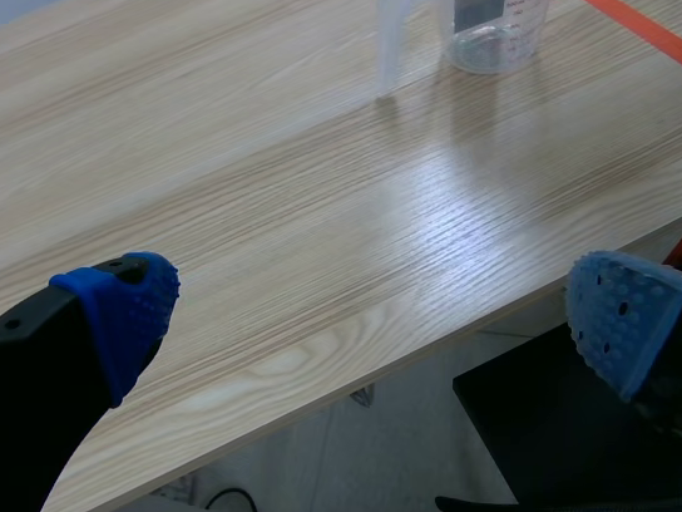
Camera distance of the surface at <513, 53>?
about 0.365 m
how far is the surface at <278, 137> from the surface at <85, 200> in real life
about 0.164 m
What's the straight distance from the surface at <349, 221> over to the surface at <278, 112>?
about 0.133 m
Need the closer of the surface at <85, 200> and the surface at <582, 224> to the camera.
the surface at <582, 224>
